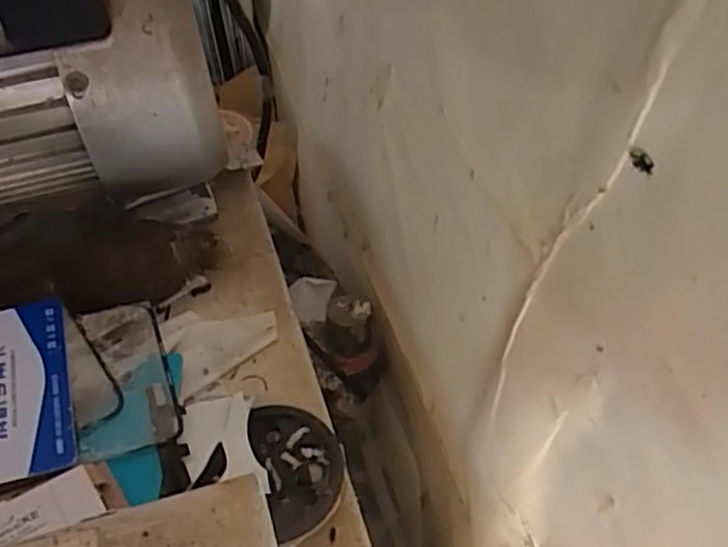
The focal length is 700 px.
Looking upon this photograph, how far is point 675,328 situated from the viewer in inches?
6.14

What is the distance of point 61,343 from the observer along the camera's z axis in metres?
0.297

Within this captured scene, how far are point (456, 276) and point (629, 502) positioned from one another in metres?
0.118

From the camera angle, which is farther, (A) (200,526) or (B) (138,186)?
(B) (138,186)

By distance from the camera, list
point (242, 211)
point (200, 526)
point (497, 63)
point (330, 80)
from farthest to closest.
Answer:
point (330, 80), point (242, 211), point (497, 63), point (200, 526)

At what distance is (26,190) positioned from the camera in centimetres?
30.4

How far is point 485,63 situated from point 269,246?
0.583 ft

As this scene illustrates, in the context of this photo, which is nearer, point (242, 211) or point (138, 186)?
point (138, 186)

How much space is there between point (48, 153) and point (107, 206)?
0.088m

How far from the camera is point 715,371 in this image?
0.146 meters

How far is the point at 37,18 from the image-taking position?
25.9 cm

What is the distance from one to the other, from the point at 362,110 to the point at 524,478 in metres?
0.209

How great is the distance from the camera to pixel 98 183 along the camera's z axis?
0.310 metres

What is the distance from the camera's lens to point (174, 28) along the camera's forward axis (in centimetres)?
28.0

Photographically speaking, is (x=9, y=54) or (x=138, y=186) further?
(x=138, y=186)

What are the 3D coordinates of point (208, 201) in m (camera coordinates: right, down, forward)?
(-0.086, -0.040, 0.384)

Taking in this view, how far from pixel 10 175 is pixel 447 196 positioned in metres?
0.186

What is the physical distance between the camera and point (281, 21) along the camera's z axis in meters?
0.546

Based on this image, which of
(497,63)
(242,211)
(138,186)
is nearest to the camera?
(497,63)

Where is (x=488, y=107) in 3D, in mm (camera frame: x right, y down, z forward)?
(39, -52, 224)

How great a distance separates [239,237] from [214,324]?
5.6 centimetres

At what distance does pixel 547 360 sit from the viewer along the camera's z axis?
218 millimetres

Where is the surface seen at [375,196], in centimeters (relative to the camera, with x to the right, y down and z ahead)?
(0.6, -4.2, 39.3)
